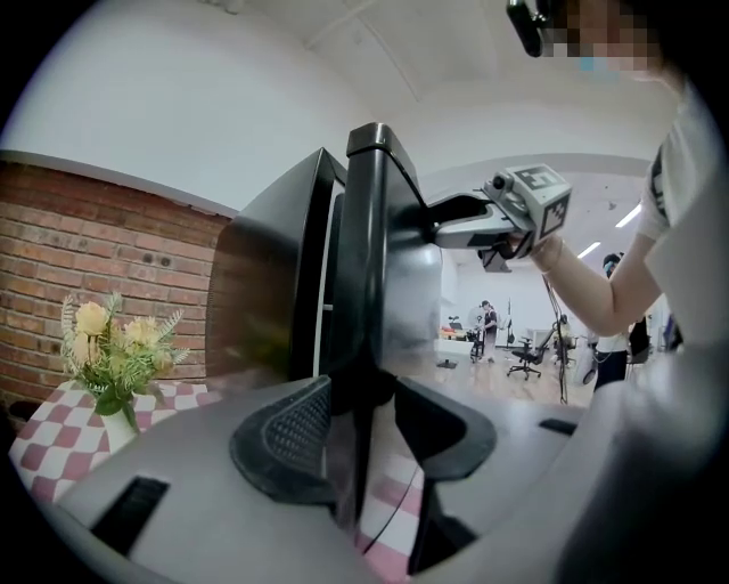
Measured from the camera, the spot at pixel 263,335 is 13 cm away.
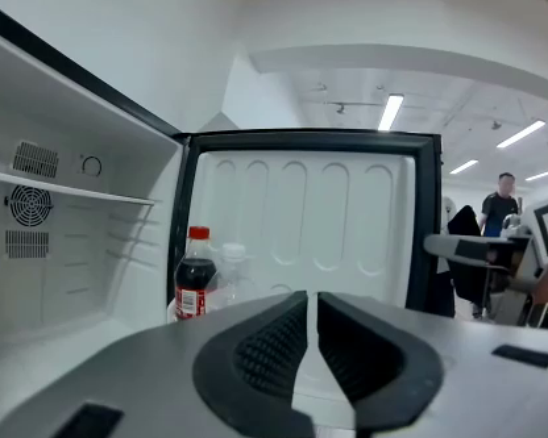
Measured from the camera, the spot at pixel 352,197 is 24 cm away.
